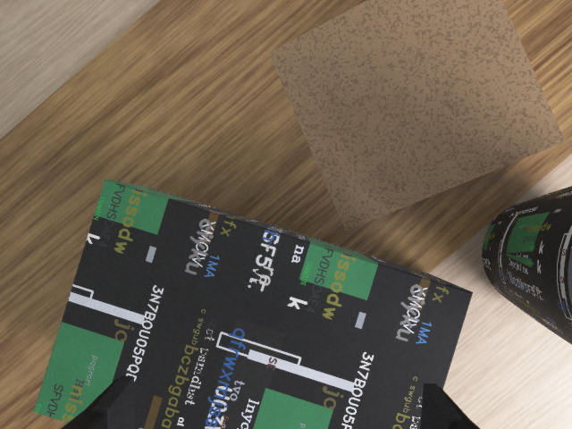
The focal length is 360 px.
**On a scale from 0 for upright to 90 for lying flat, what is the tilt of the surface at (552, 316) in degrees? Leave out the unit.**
6

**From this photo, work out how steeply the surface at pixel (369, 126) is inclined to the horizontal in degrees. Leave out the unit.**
10

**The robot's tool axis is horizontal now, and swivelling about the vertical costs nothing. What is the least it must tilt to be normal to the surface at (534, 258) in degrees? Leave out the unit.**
6

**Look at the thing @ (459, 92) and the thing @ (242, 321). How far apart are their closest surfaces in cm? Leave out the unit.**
1.0

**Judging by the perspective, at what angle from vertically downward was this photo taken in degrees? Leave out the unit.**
2

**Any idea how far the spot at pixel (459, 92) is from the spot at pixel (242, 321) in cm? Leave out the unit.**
17.7

